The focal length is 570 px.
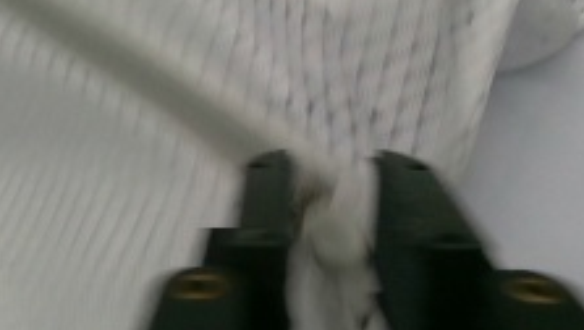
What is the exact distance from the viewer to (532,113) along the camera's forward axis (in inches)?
7.95

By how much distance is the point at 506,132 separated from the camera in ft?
0.643

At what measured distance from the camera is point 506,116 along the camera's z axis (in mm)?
201

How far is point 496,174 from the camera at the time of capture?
185mm

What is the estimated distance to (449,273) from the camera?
72 mm
